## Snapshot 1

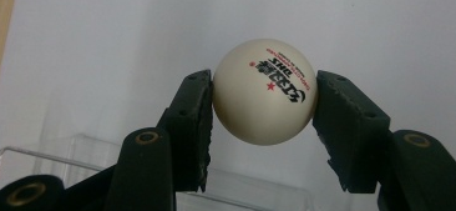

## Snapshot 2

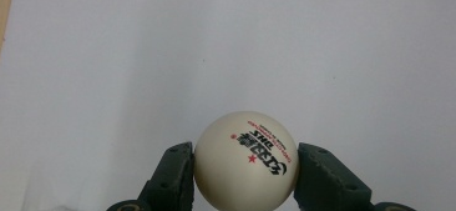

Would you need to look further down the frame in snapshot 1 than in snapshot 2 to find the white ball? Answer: no
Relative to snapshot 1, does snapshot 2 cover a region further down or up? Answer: up
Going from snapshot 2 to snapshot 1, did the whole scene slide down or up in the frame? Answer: up
